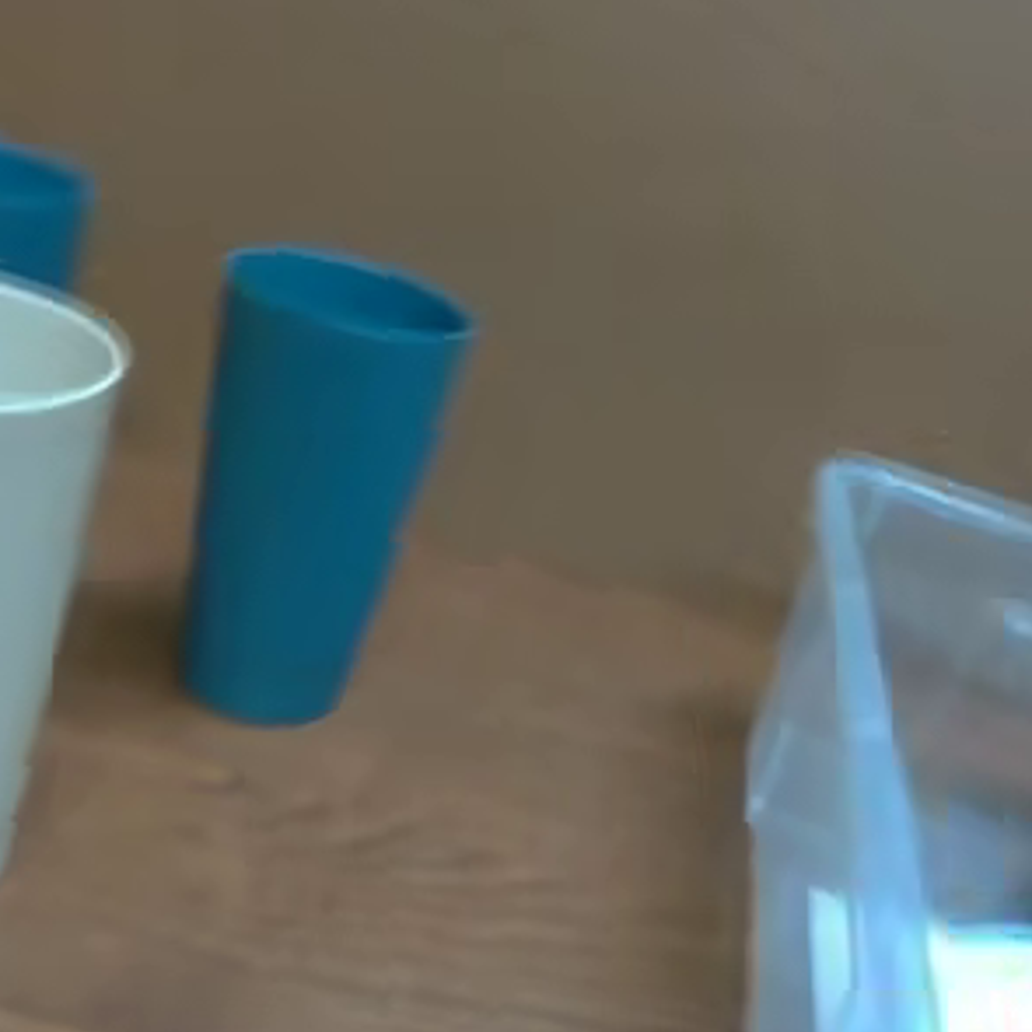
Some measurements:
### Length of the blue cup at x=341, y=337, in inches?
7.0 inches

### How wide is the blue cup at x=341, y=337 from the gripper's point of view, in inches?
2.9 inches

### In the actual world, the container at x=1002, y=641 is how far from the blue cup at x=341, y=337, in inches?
12.7 inches

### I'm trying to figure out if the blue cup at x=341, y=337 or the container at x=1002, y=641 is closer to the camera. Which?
The blue cup

